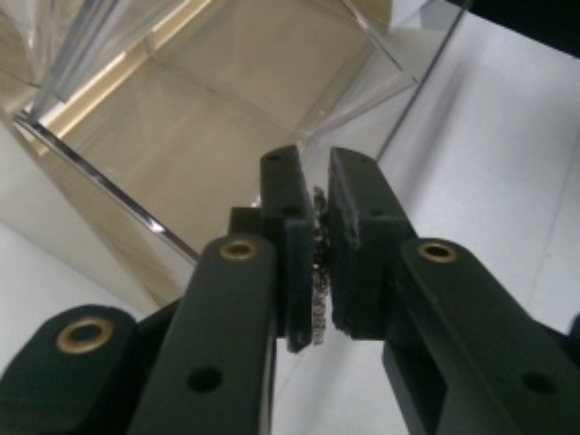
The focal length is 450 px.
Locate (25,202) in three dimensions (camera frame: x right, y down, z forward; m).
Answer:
(-0.098, -0.006, 0.161)

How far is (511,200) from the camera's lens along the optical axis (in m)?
0.27

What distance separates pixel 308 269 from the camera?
9.6cm

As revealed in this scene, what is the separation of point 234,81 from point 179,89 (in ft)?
0.12

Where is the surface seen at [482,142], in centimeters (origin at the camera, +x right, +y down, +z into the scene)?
(12.4, -4.8, 28.9)

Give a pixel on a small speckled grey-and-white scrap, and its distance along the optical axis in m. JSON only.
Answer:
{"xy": [320, 280], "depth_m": 0.106}

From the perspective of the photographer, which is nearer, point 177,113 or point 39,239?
point 39,239

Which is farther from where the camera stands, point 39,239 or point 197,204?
point 197,204

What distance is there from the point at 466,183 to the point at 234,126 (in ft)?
0.47

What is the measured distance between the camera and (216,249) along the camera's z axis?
8.3 cm

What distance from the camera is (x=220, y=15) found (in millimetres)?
314

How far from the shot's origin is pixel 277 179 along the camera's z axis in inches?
4.25

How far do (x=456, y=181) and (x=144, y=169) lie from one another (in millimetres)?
182

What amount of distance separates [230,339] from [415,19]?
13.71 inches

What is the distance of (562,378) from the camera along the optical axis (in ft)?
0.18

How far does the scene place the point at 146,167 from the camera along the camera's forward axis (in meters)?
0.24

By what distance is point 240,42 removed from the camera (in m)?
0.30

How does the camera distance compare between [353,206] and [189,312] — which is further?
[353,206]
